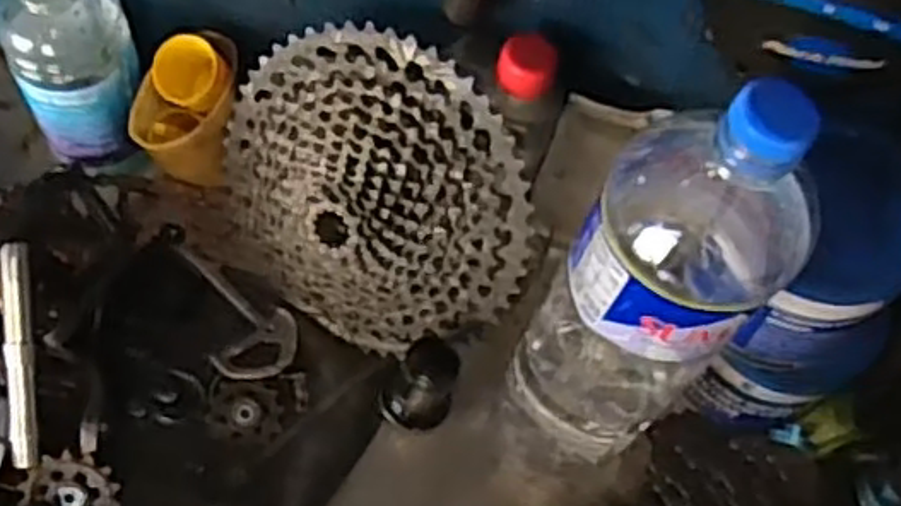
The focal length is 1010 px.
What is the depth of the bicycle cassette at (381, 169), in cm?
58.0
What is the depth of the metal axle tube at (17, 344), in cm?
57.9
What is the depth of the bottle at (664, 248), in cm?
50.5
